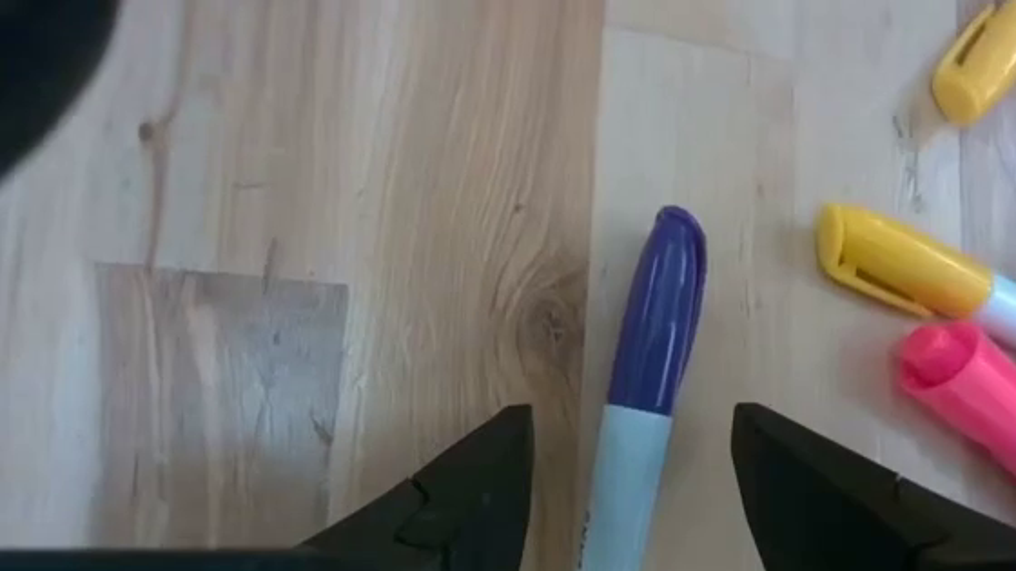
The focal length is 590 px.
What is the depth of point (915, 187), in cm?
13.3
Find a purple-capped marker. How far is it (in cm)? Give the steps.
Location: (659, 325)
Edge pixels: (600, 425), (668, 439)
Apparent size = √((668 − 600)² + (439 − 425)²) = 69 px
True size ≈ 1.2 cm
Distance = focal length × true size ÷ apparent size = 590 × 1.2 ÷ 69 = 10.3 cm
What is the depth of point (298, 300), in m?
0.102
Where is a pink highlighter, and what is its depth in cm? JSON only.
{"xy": [962, 377], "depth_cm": 11.3}
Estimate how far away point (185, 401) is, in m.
0.097
